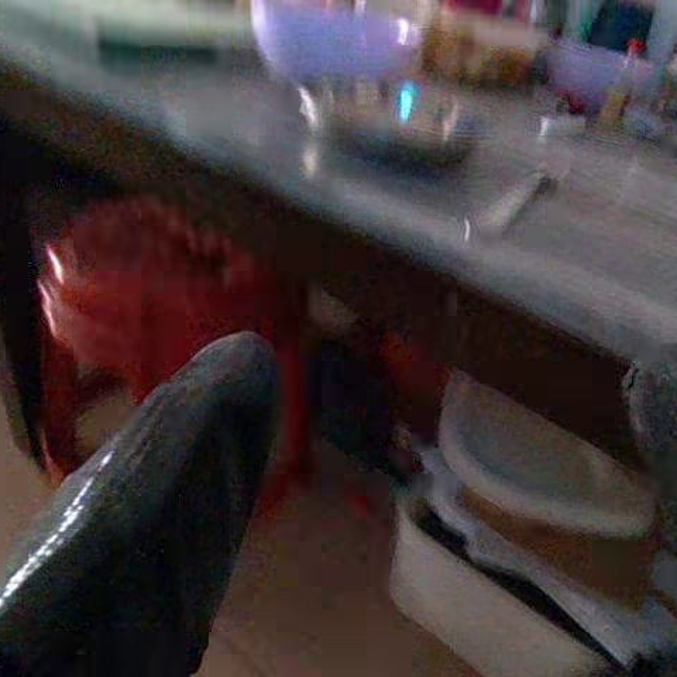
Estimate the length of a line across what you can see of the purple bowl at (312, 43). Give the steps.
True size ~ 12.1 cm
Edge pixels: (255, 36), (414, 56)
Apparent size = sqrt((414 - 255)**2 + (56 - 36)**2) = 160 px
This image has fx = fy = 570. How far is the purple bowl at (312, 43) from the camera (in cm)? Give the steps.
Distance = focal length * true size / apparent size = 570 * 12.1 / 160 = 43.1 cm
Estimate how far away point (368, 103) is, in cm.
37.8
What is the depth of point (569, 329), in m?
0.255
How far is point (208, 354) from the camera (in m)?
0.089
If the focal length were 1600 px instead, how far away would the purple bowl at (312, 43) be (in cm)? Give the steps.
Distance = focal length * true size / apparent size = 1600 * 12.1 / 160 = 121.0 cm
